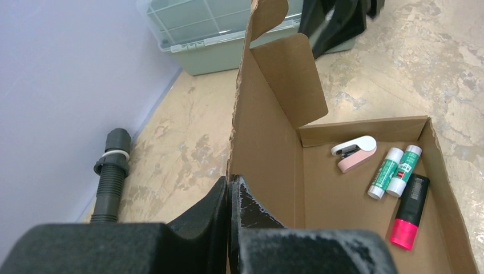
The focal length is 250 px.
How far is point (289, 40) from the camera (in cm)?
24.1
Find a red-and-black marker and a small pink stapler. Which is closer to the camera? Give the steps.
Red-and-black marker: at (410, 208), depth ≈ 32.5 cm
Small pink stapler: at (357, 149), depth ≈ 38.6 cm
Compare the depths: 32.5 < 38.6
Closer: red-and-black marker
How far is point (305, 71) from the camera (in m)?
0.28
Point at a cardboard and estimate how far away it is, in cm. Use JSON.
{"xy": [315, 197], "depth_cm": 38.9}
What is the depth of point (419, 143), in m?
0.37
